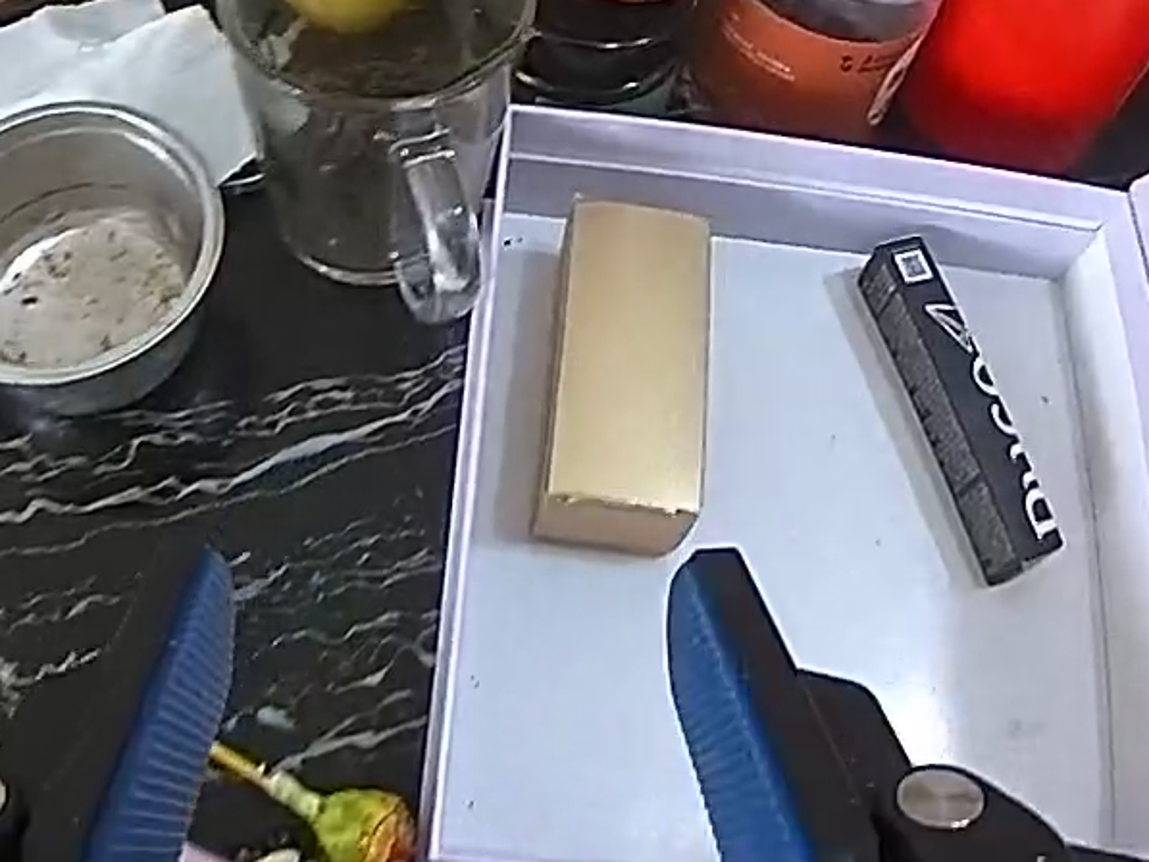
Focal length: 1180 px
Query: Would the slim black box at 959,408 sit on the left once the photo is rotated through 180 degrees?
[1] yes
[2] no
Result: [1] yes
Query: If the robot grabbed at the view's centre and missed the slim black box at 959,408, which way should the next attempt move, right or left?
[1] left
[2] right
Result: [2] right
